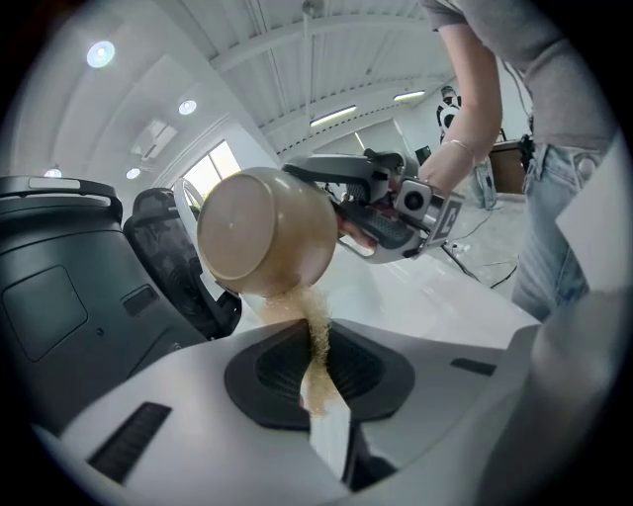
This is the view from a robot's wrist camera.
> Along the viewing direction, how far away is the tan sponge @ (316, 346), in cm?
9.6 cm, roughly.
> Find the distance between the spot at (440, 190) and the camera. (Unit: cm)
Around 15.6 cm.
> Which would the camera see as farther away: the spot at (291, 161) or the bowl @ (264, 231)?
The spot at (291, 161) is the farther one.
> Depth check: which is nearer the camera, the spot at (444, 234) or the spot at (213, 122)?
Pretty sure it's the spot at (444, 234).
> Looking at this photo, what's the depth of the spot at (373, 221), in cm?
Roughly 12.2 cm.
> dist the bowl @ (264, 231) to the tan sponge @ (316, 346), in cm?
Just about 8.8 cm.
